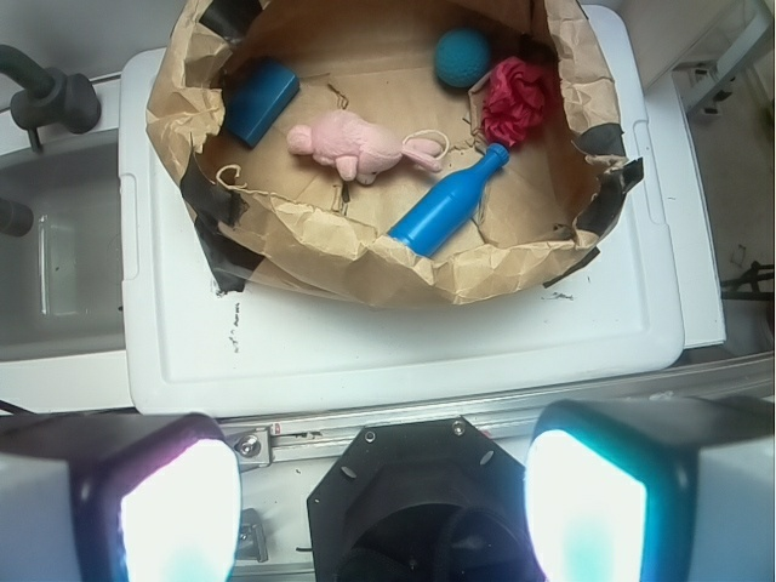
**Question:** If the camera were centred on the pink plush bunny and should pan to centre the ball, which pan direction would be an error, right or left?
**Answer:** left

**Question:** Which word wrongly describes where the pink plush bunny is relative to the ball, left or right?
**Answer:** right

